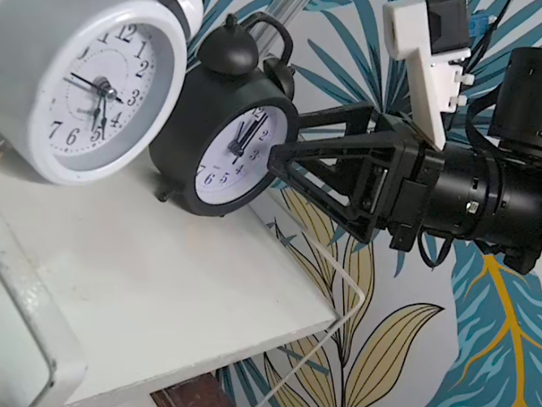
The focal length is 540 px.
The depth of point column 240, row 85 is 12.3 inches.
The direct distance between point column 113, row 212 and point column 257, row 96 works out to 4.1 inches.
The distance from the camera to point column 257, row 96 comes out to 12.3 inches.
Of the two, point column 36, row 190 and point column 525, row 396, the one nearest the camera is point column 36, row 190.
Of point column 83, row 178 and point column 49, row 26, the camera is closer to point column 49, row 26.
Judging by eye, point column 113, row 212 is 10.5 inches from the camera.
From point column 36, row 190 to point column 525, row 396 it is 27.9 inches.
The estimated distance from point column 83, row 178 to point column 240, row 85 is 4.4 inches.
